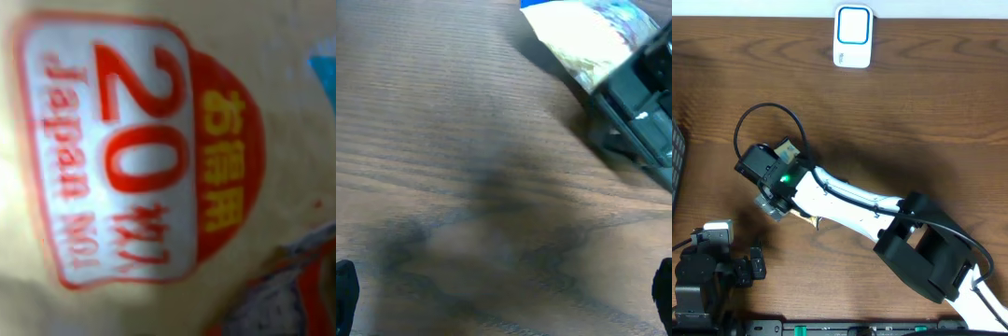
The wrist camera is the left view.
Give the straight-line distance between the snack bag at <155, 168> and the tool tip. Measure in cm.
About 4.1 centimeters
